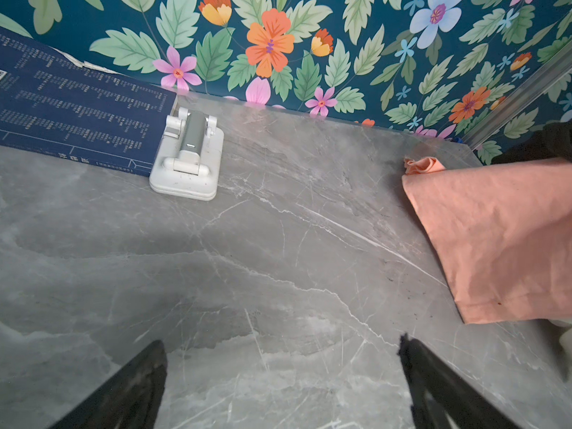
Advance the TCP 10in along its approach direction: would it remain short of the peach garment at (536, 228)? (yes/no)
no
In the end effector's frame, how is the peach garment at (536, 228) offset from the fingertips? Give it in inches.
13.2in to the right, 2.6in down, 8.4in forward
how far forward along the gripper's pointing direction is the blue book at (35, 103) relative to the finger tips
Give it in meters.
0.204m
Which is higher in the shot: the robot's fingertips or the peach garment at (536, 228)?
the peach garment at (536, 228)
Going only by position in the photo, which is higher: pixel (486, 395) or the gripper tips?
the gripper tips
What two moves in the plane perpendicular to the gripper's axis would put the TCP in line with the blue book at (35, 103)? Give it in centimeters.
24.8cm to the left, 7.6cm up
